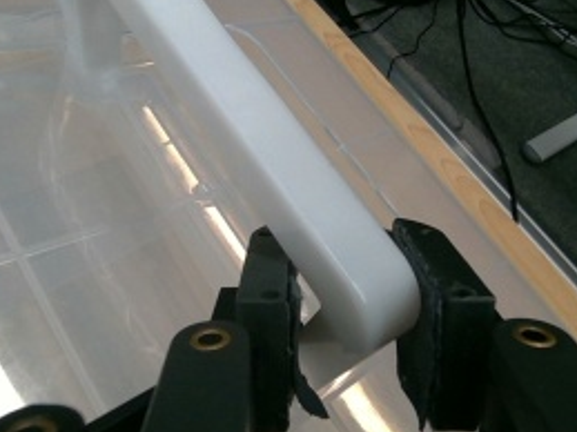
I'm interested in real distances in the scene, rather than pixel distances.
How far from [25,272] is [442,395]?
298mm

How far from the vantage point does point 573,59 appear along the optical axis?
157.0 cm

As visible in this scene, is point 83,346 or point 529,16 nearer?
point 83,346

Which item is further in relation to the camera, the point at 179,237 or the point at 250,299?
the point at 179,237

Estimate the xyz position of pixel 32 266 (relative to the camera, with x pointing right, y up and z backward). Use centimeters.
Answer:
(-16.2, -3.2, -30.9)

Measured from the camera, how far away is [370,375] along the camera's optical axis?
1.030 ft

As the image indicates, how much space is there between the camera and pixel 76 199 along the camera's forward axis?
13.22 inches

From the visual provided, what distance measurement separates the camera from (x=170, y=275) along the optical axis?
0.322m

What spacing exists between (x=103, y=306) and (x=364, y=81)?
289 millimetres

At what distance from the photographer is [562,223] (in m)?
1.253

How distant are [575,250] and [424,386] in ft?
4.429

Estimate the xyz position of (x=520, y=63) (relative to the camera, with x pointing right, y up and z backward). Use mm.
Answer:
(735, 484, -1514)

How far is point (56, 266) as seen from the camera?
1.024ft

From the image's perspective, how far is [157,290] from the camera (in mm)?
316

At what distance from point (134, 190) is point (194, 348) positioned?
11.57 inches

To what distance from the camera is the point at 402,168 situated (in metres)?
0.400

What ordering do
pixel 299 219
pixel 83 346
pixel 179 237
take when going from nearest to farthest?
pixel 299 219, pixel 83 346, pixel 179 237
